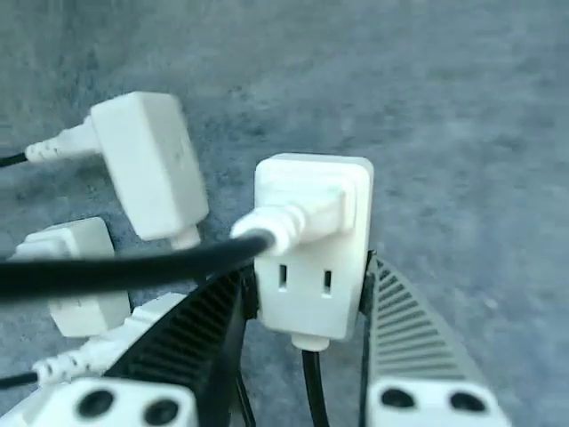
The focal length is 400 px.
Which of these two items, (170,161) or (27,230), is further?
(27,230)

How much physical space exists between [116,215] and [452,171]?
0.453ft

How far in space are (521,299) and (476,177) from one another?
0.144 feet

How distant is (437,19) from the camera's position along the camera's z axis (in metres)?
0.128

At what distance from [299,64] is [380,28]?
29 mm

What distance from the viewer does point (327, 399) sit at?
0.164 metres

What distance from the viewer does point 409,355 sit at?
0.286ft

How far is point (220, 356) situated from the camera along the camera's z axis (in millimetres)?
92

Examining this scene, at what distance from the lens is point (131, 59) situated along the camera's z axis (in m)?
0.161

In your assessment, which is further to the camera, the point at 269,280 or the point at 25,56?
the point at 25,56

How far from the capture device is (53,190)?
0.608ft

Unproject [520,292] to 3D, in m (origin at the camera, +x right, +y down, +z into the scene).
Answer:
(0.079, 0.026, 0.135)

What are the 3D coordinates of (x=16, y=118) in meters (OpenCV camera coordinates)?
(-0.122, -0.044, 0.183)

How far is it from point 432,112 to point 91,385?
0.122 meters

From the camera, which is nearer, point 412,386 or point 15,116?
point 412,386

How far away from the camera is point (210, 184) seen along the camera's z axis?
16.1cm

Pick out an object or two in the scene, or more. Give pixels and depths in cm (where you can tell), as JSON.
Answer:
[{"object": "white outlet block", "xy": [314, 182], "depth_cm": 10.8}, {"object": "white two-prong plug", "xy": [298, 216]}, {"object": "black cord", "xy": [107, 271]}, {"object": "empty two-slot socket", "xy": [304, 280]}]

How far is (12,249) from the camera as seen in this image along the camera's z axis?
0.201m
